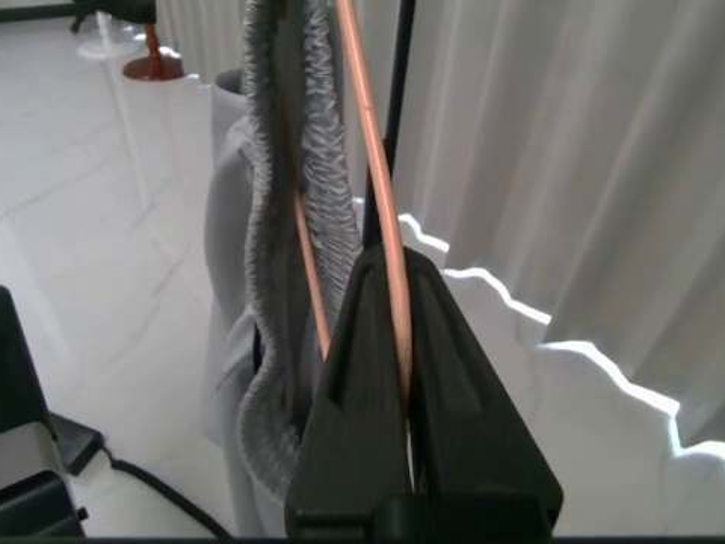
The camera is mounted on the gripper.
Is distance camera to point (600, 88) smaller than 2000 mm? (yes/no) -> Yes
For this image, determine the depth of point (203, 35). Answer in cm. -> Approximately 269.7 cm
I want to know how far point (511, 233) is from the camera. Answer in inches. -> Approximately 61.9 in
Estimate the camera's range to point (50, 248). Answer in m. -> Approximately 1.700 m
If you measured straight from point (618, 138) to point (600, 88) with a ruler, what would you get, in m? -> Approximately 0.126 m
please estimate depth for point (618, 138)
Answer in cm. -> Approximately 118.3 cm
